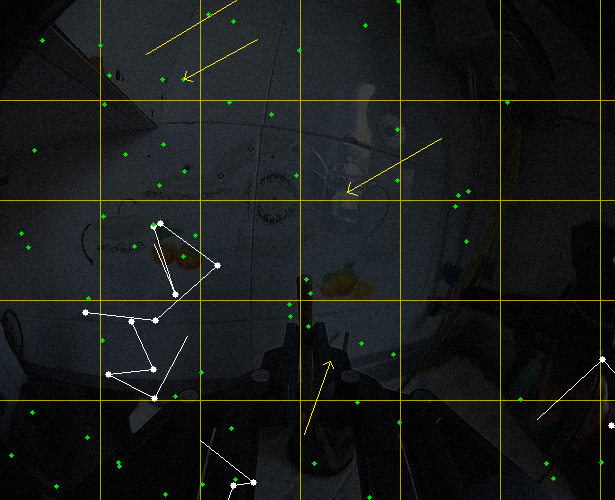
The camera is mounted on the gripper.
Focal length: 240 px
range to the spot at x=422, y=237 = 17.3 inches
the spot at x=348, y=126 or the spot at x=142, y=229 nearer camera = The spot at x=142, y=229
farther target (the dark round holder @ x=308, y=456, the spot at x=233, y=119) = The dark round holder @ x=308, y=456
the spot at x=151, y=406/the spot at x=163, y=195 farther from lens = The spot at x=151, y=406
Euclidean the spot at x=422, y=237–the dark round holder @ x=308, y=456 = 18.2 inches
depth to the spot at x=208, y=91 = 8.9 inches
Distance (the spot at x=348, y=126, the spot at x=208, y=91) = 8.3 inches
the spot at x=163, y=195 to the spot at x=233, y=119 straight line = 5.3 inches
